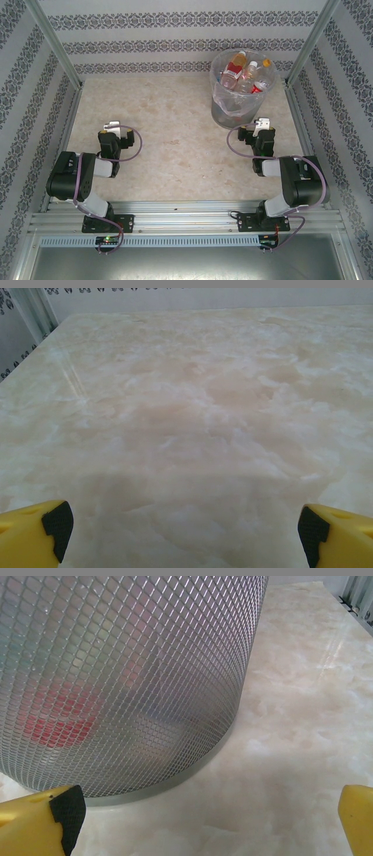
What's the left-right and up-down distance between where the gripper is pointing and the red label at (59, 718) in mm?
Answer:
left by 62 millimeters / up by 21 millimeters
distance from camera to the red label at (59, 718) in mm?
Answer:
105 millimeters
